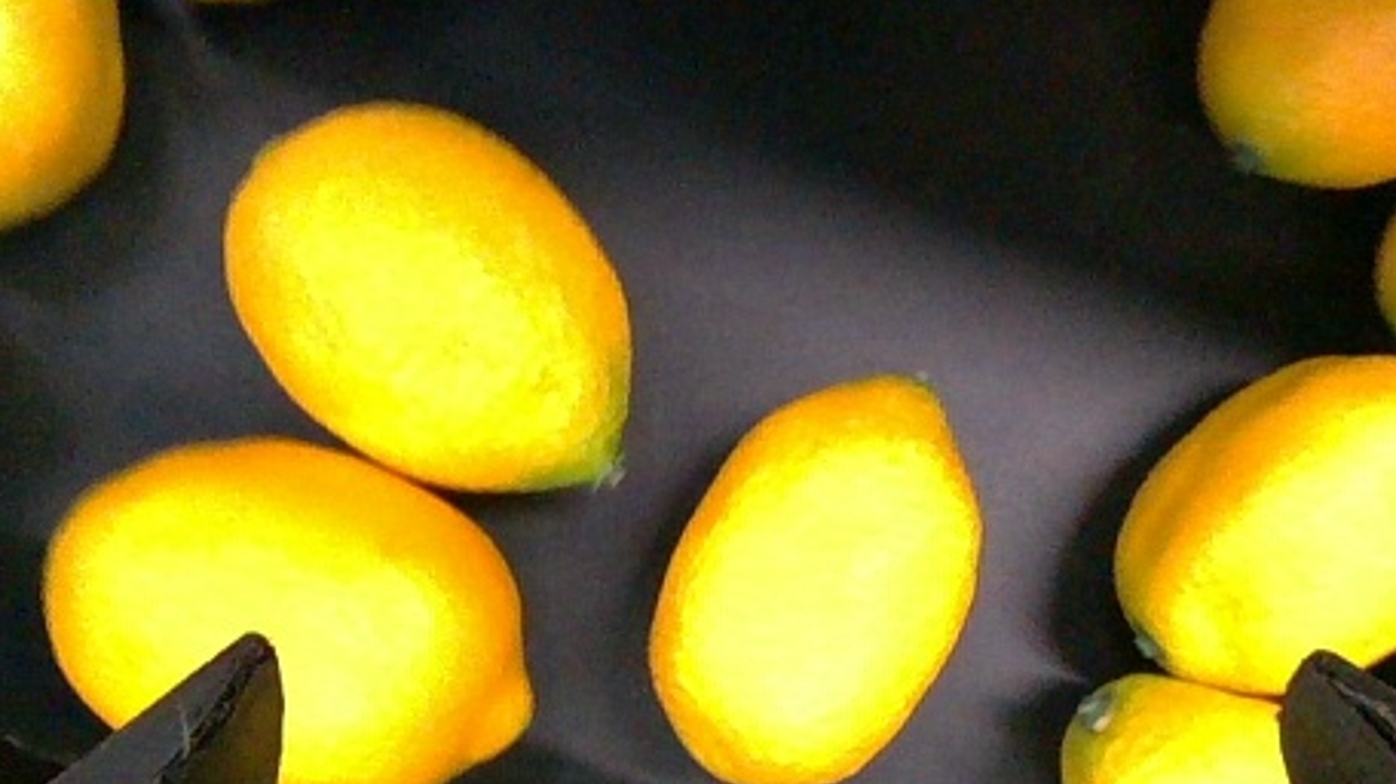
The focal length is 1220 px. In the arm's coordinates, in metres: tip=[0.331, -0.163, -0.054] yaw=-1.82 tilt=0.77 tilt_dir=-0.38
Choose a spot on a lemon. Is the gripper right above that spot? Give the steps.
Lemon: pixel (815, 574)
Where the gripper would land: (618, 695)
Error right in the picture ≈ 0.029 m
Error up in the picture ≈ 0.021 m
Picture right, in the arm's axes = (cos(yaw), sin(yaw)) = (cos(-1.82), sin(-1.82)) = (-0.247, -0.969)
Picture up, in the arm's axes = (-sin(yaw), cos(yaw)) = (0.969, -0.247)
Move = error right * picture right + error up * picture up = 0.029 * (-0.247, -0.969) + 0.021 * (0.969, -0.247) = (0.013, -0.033) m
New position = tip + move = (0.331, -0.163) + (0.013, -0.033) = (0.344, -0.196) m
Length of the move = sqrt(0.013^2 + (-0.033)^2) = 0.035 m
Lined up (within 0.02 m)? 0.035 >= 0.02, so no
